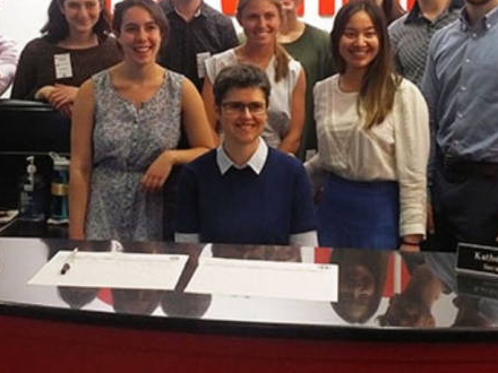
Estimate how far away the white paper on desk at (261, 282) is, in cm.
166.3
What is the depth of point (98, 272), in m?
1.710
